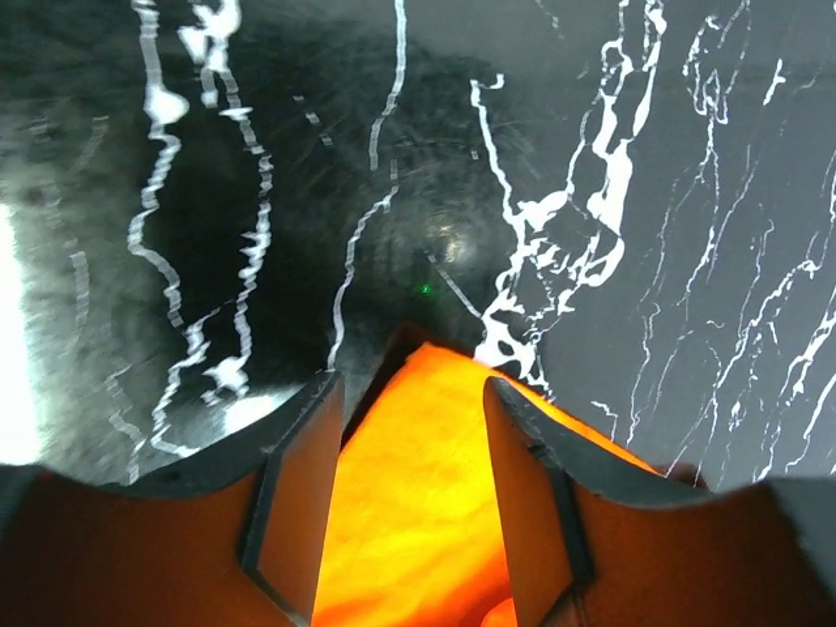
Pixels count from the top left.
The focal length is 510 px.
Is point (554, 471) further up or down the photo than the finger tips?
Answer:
down
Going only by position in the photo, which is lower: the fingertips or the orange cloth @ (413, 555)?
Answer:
the orange cloth @ (413, 555)
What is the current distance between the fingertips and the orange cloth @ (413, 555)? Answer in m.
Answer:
0.086 m
